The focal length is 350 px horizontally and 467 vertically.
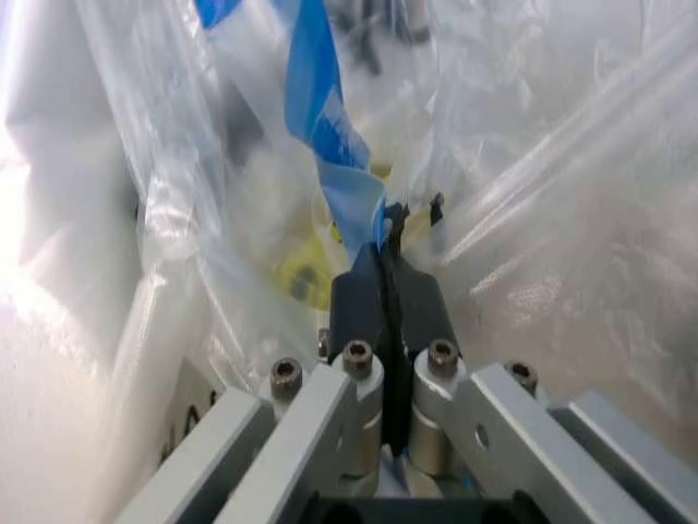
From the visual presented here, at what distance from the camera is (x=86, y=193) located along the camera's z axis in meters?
0.130

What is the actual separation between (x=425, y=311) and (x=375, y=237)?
3.8cm

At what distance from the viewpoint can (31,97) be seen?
117 mm

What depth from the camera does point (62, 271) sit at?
4.72 inches

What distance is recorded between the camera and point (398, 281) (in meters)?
0.117

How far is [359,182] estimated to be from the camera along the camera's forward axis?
0.460ft

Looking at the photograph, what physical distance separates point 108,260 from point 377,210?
106 mm

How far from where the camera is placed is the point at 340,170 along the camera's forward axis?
0.143 metres

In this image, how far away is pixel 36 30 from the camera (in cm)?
12.1

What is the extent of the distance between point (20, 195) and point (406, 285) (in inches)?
4.83

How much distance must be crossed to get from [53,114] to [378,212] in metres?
0.118

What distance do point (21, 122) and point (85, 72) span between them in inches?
1.33

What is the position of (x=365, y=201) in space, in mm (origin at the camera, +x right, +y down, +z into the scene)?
(7, -19, 141)

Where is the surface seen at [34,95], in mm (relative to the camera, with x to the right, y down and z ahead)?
(-105, -42, 118)

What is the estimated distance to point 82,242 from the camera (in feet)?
0.414

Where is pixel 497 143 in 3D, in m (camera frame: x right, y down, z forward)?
(0.082, -0.050, 0.195)

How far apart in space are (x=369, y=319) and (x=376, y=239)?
0.127 feet

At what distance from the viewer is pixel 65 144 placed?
4.92 inches
